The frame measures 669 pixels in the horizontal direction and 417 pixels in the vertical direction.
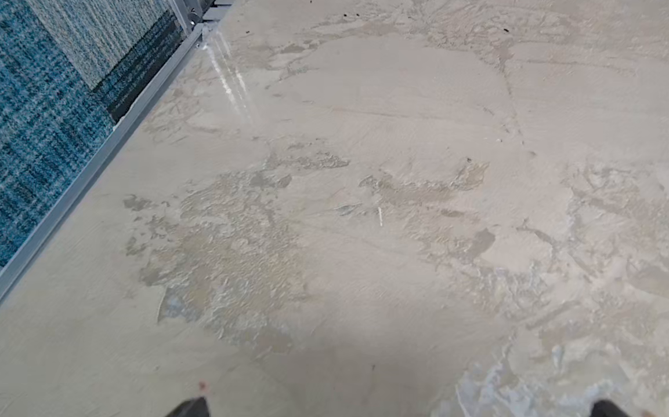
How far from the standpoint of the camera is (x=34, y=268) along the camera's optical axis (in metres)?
0.240

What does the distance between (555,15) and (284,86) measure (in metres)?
0.227

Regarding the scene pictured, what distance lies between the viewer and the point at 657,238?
0.170 metres

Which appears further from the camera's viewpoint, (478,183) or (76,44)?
(76,44)

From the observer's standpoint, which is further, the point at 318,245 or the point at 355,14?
the point at 355,14

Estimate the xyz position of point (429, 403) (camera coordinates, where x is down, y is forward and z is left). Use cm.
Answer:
(7.4, 15.5, -3.9)

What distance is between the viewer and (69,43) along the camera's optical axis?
1.136 ft

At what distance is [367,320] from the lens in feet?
0.593

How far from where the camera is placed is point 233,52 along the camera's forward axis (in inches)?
13.47

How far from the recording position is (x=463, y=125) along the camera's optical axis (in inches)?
9.52

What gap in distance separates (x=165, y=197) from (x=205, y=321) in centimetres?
8.8

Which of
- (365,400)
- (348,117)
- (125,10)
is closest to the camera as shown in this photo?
(365,400)

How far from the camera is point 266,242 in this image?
0.718 feet

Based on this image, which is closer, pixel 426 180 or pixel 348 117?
pixel 426 180

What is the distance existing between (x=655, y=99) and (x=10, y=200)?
1.461 ft

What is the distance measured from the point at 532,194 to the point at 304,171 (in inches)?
5.28

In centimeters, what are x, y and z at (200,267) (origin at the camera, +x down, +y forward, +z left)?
(2.8, 21.8, 6.7)

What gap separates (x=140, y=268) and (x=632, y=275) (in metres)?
0.247

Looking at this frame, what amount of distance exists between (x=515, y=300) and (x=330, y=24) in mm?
273

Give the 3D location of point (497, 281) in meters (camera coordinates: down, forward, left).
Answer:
(0.032, 0.177, -0.078)

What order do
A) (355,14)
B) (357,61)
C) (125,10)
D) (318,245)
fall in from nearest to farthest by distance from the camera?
(318,245)
(357,61)
(355,14)
(125,10)

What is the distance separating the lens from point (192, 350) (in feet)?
0.628

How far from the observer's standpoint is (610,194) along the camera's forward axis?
0.623ft
